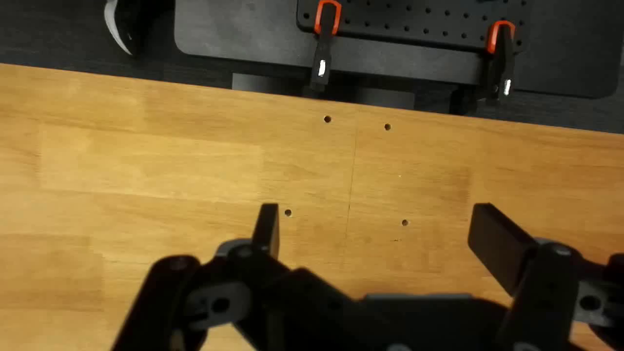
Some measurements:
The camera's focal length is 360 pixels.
The surface at (x=253, y=184) sits 461 mm from the camera.
Measured from the camera, the surface at (x=83, y=23) is 1115 mm away.
From the surface at (x=111, y=91) to the surface at (x=101, y=133) it is 53 mm.
In the real scene, the surface at (x=253, y=184) and the surface at (x=83, y=23) are separated by 1036 mm, point to point.
The estimated depth of the surface at (x=301, y=219) from the camera is 470 mm.
Relative to the camera, the surface at (x=119, y=272) sits at a depth of 452 mm.
Between the surface at (x=301, y=219) and the surface at (x=119, y=272), the distance is 238 mm.
